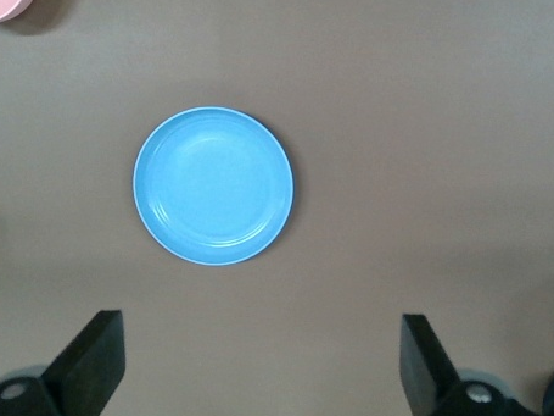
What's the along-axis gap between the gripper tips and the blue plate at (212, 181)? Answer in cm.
43.6
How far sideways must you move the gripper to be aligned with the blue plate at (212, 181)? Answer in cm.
left by 9.3
